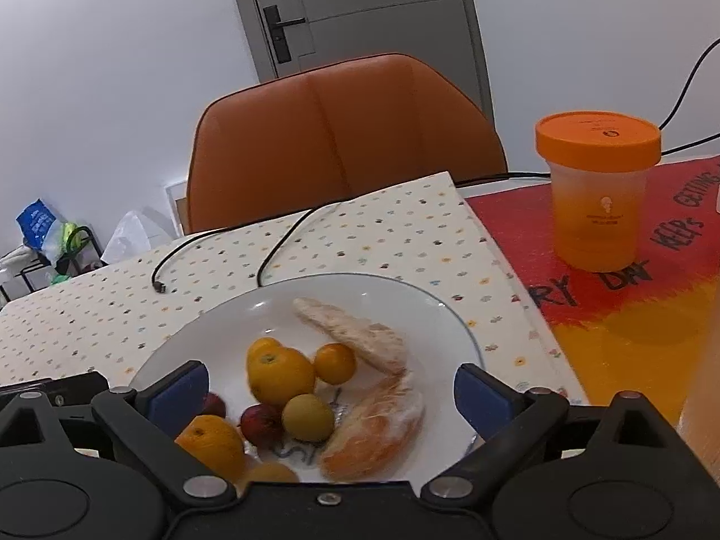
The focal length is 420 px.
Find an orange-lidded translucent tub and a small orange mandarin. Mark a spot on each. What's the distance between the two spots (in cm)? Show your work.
Orange-lidded translucent tub: pixel (597, 188), depth ≈ 23.7 cm
Small orange mandarin: pixel (335, 363), depth ≈ 23.1 cm
Gap across the image ≈ 20.6 cm
Depth gap = 23.7 - 23.1 = 0.6 cm
Total distance = √(gap across the image² + depth gap²) = √(20.6² + 0.6²) = 20.6 cm
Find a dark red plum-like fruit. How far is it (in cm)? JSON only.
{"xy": [259, 423], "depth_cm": 20.5}
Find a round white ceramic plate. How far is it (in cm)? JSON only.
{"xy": [435, 314], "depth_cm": 22.8}
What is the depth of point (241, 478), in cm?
18.5
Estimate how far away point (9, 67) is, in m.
1.330
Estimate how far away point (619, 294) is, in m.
0.245
